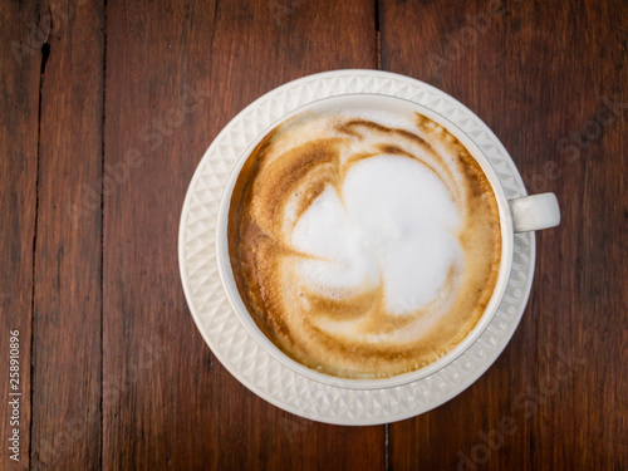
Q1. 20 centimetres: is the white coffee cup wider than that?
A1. No

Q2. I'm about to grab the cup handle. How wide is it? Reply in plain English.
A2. 1.3 centimetres, roughly.

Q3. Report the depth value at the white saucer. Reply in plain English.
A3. 28.3 centimetres from the camera.

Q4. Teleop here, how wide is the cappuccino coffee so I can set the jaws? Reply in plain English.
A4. I'd estimate 10.1 centimetres.

